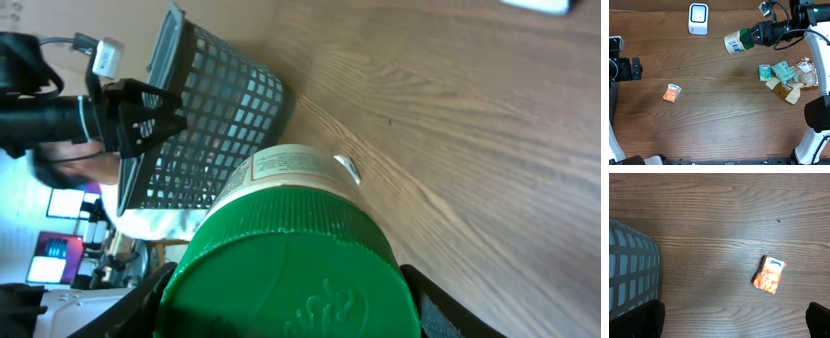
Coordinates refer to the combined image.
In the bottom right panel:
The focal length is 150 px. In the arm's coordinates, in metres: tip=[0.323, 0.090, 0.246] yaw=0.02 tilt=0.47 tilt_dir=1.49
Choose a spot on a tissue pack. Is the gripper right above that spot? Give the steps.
Tissue pack: at (769, 273)
Going straight down, the gripper lands at: (728, 271)
Gap right in the picture ~ 0.088 m
Gap up in the picture ~ -0.002 m
Picture right, in the arm's axes = (cos(yaw), sin(yaw)) = (cos(0.02), sin(0.02)) = (1.000, 0.020)
Picture up, in the arm's axes = (-sin(yaw), cos(yaw)) = (-0.020, 1.000)
Move = gap right * picture right + gap up * picture up = 0.088 * (1.000, 0.020) + (-0.002) * (-0.020, 1.000) = (0.088, 0.000) m
New position = tip + move = (0.323, 0.090) + (0.088, 0.000) = (0.411, 0.090) m
Distance to move = sqrt(0.088**2 + 0.000**2) = 0.088 m
Lined up (within 0.02 m)? 0.088 >= 0.02, so no
